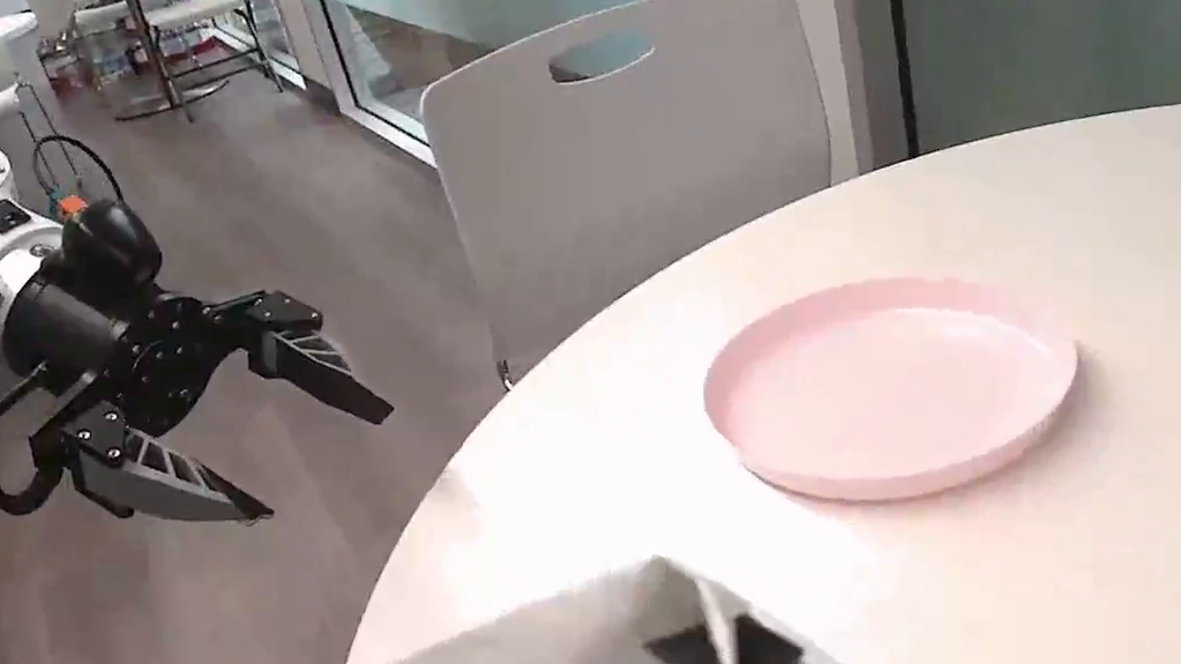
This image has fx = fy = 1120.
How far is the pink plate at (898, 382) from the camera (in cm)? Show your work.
Physical size ~ 18.3 cm
Edge pixels: (704, 388), (1068, 388)
Size in pixels = 1068 - 704 = 364 px
Depth = focal length * physical size / size in pixels = 1120 * 18.3 / 364 = 56.3 cm
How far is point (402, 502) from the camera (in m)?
2.01
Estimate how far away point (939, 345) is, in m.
0.60
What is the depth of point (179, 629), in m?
1.80
